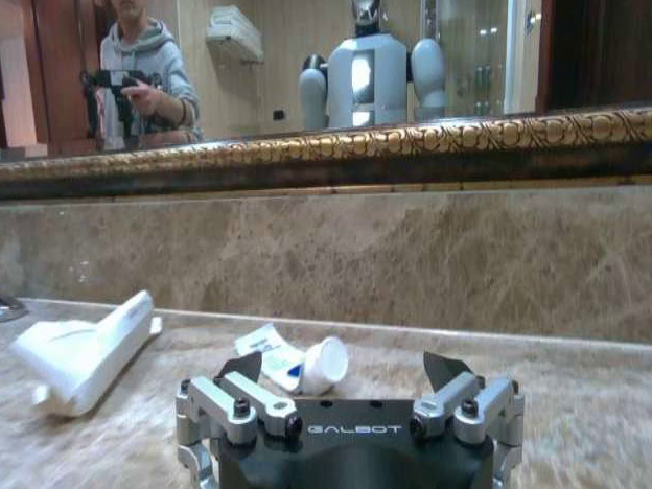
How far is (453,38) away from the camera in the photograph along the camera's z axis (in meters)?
2.171

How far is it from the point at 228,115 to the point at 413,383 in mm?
2402

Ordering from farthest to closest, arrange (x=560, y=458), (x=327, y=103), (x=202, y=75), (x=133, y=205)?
(x=202, y=75)
(x=327, y=103)
(x=133, y=205)
(x=560, y=458)

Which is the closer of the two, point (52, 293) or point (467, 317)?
point (467, 317)

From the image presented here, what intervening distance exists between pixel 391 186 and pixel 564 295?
0.653 feet

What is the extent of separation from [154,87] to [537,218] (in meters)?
1.495

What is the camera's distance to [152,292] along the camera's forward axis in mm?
510

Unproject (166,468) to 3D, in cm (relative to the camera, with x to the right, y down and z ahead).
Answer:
(-10.7, 11.3, 22.6)

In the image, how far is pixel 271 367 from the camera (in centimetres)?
33.5

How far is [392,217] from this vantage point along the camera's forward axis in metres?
0.396

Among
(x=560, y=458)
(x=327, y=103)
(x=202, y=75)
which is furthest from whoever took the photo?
(x=202, y=75)

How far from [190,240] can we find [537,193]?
430 millimetres

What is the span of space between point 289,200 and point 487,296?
245mm

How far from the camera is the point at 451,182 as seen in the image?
376mm

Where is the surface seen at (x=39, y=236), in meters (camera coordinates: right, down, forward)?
(-0.483, -0.010, 0.570)

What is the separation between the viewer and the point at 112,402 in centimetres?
29.9

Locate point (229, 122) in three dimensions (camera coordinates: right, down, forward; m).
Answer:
(-0.698, -0.654, 2.451)

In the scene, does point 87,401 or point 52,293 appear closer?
point 87,401

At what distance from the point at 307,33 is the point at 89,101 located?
161.7 centimetres

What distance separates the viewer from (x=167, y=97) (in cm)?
139.1

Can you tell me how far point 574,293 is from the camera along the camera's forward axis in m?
0.350

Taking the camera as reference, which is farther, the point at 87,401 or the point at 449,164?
the point at 449,164

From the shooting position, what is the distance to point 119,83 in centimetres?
138.4
